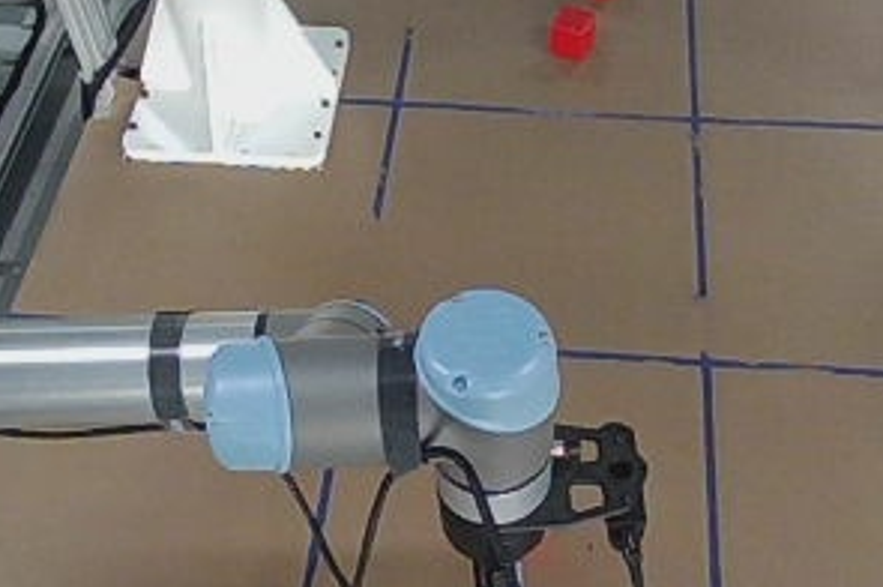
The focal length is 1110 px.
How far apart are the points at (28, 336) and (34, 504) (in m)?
0.470
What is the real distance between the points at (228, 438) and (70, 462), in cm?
64.3
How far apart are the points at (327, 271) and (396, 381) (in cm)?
74.4
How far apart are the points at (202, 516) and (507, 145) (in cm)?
63.0
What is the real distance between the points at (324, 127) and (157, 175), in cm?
22.2
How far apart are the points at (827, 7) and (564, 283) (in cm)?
66.6
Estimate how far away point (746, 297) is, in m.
1.298
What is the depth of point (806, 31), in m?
1.580
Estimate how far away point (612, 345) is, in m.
1.256
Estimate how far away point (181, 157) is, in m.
1.411
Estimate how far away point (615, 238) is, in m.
1.349
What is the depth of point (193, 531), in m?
1.117
